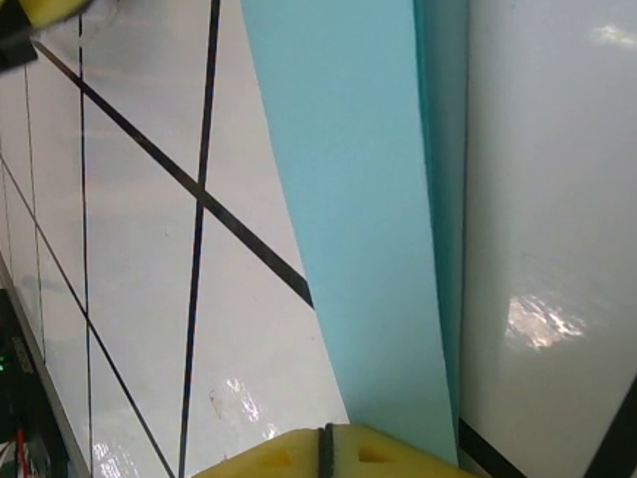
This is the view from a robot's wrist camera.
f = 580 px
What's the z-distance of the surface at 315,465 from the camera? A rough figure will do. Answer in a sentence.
The z-distance from the camera to the surface at 315,465 is 8 centimetres.
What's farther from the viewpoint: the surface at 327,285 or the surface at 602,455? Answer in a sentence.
Comparing the surface at 602,455 and the surface at 327,285, the more distant object is the surface at 327,285.
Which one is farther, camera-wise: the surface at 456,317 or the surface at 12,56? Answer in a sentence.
Comparing how far the surface at 456,317 and the surface at 12,56 are from the camera, the farther is the surface at 12,56.
